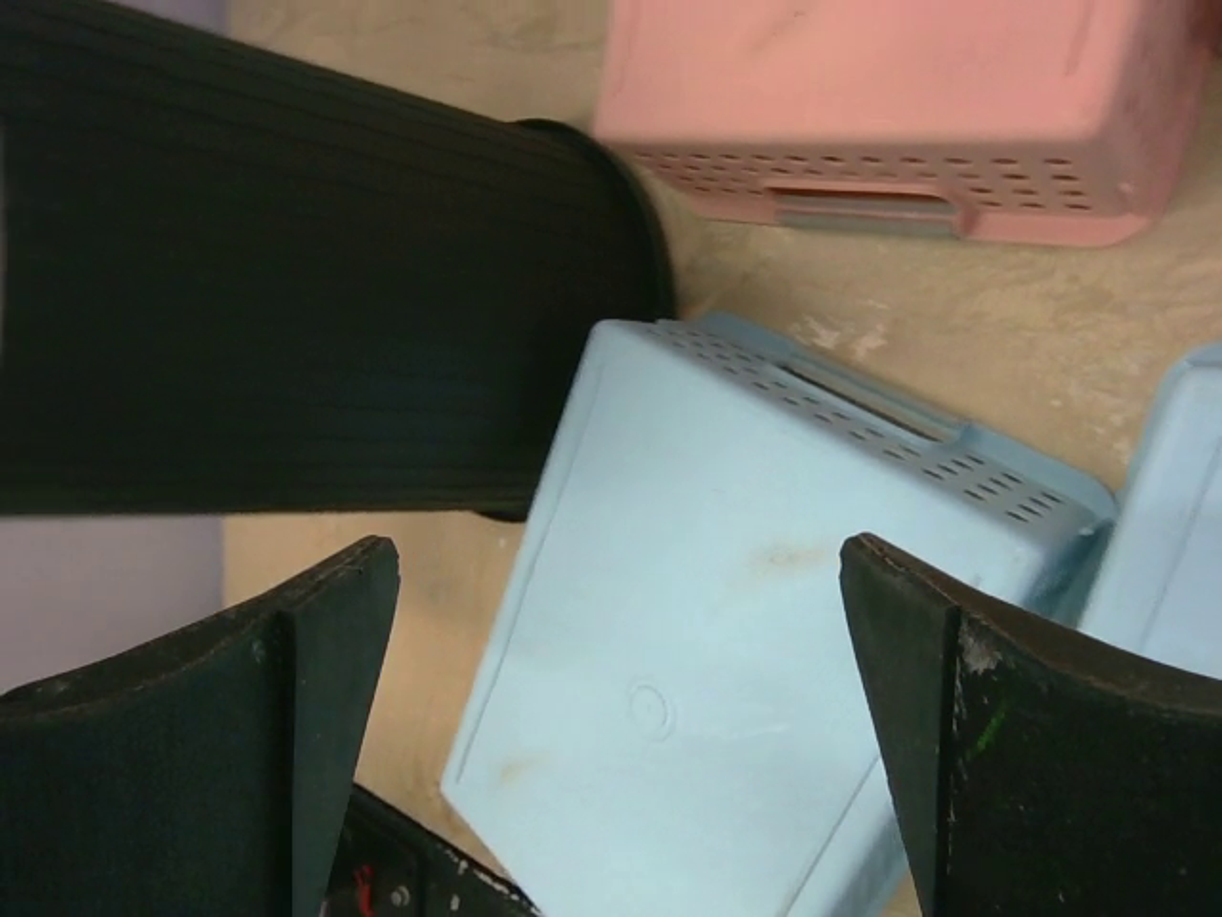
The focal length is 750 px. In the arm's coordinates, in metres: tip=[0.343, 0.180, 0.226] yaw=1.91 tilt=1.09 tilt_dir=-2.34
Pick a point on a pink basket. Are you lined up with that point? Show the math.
Pink basket: pixel (860, 98)
Going straight down, the gripper lands at: (869, 524)
Error right in the image ≈ 0.003 m
Error up in the image ≈ 0.137 m
Image right, in the arm's axes = (cos(yaw), sin(yaw)) = (cos(1.91), sin(1.91)) = (-0.333, 0.943)
Image up, in the arm's axes = (-sin(yaw), cos(yaw)) = (-0.943, -0.333)
Move = error right * image right + error up * image up = 0.003 * (-0.333, 0.943) + 0.137 * (-0.943, -0.333) = (-0.130, -0.043) m
New position = tip + move = (0.343, 0.180) + (-0.130, -0.043) = (0.213, 0.137) m
Length of the move = sqrt((-0.130)^2 + (-0.043)^2) = 0.137 m
Lined up (within 0.02 m)? 0.137 >= 0.02, so no
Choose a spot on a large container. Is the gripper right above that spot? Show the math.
Large container: pixel (289, 287)
Going straight down, the gripper lands at: (869, 524)
Error right in the image ≈ -0.151 m
Error up in the image ≈ 0.080 m
Image right, in the arm's axes = (cos(yaw), sin(yaw)) = (cos(1.91), sin(1.91)) = (-0.333, 0.943)
Image up, in the arm's axes = (-sin(yaw), cos(yaw)) = (-0.943, -0.333)
Move = error right * image right + error up * image up = -0.151 * (-0.333, 0.943) + 0.080 * (-0.943, -0.333) = (-0.025, -0.169) m
New position = tip + move = (0.343, 0.180) + (-0.025, -0.169) = (0.318, 0.011) m
Length of the move = sqrt((-0.025)^2 + (-0.169)^2) = 0.171 m
Lined up (within 0.02 m)? 0.171 >= 0.02, so no
